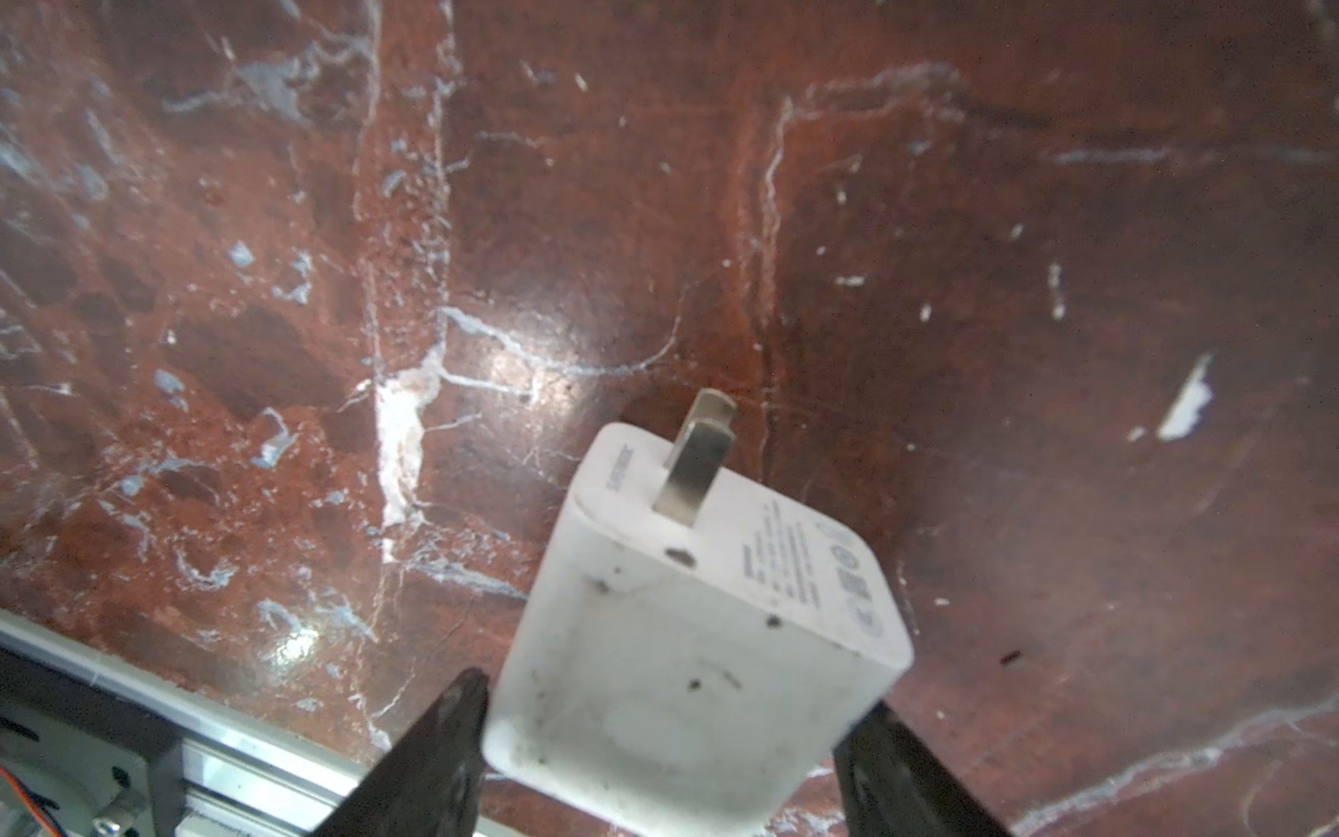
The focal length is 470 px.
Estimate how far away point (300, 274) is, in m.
0.089
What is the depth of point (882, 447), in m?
0.085
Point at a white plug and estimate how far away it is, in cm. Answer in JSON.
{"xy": [708, 643], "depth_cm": 6.6}
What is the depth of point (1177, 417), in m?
0.076
